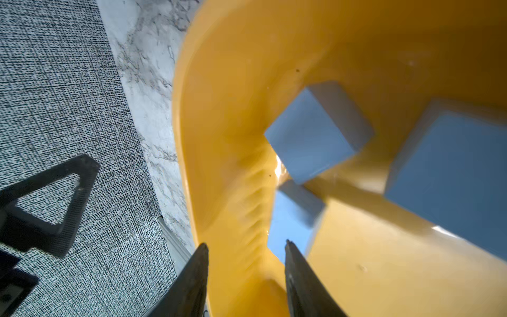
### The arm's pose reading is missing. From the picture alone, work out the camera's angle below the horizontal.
around 42 deg

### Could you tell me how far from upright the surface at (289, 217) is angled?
around 86 deg

